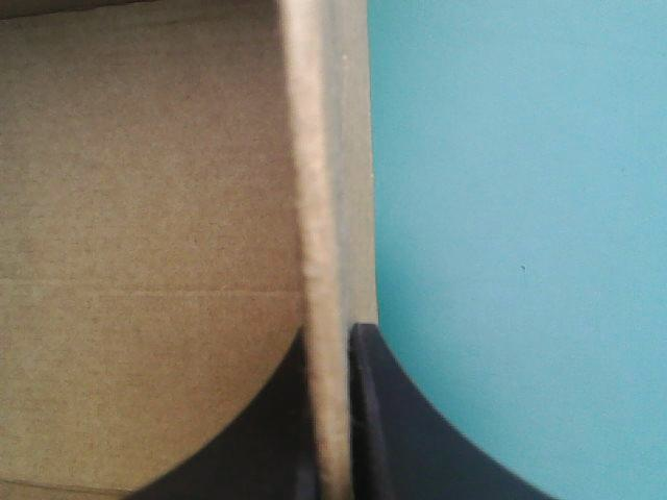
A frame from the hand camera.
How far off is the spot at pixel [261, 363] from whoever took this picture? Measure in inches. 6.7
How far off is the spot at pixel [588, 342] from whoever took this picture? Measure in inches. 11.7
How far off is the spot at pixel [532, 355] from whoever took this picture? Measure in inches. 11.8
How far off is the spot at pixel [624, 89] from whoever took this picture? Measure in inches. 13.2
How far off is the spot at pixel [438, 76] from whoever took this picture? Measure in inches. 14.3
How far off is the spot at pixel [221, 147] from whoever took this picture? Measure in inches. 6.4
